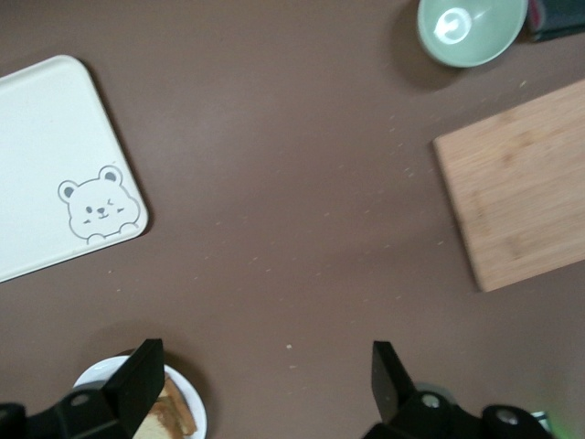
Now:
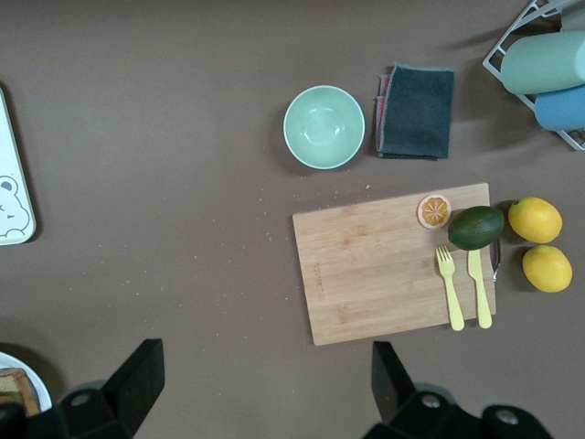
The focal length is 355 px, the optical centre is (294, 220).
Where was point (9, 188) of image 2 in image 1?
[113, 179]
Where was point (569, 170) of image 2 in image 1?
out of view
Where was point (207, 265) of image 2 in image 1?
[342, 221]
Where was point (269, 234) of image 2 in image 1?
[409, 169]
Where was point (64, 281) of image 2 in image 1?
[187, 270]
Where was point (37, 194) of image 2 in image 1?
[142, 179]
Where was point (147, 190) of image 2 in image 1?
[259, 148]
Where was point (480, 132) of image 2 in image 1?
out of view
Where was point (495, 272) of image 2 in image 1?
out of view
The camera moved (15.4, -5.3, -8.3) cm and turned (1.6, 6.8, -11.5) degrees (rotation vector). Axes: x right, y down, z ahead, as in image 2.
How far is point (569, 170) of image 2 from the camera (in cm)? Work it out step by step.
In image 1: out of view, so can't triangulate
Depth by eye ~ 59.1 cm
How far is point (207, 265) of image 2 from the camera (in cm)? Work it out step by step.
In image 1: (342, 221)
Lens distortion: small
Without the rotation = (342, 221) rotated by (-1.6, -6.8, 11.5) degrees = (298, 236)
Disparity in x = 298 - 207 = 91 px
Pixels from centre = 298 - 294 = 4 px
Depth = (focal length * move right - pixels from centre * move ahead) / disparity = (355 * 15.4 - 4 * (-8.3)) / 91 = (5467 - (-33.2)) / 91 = 5500.2 / 91 = 60.4 cm
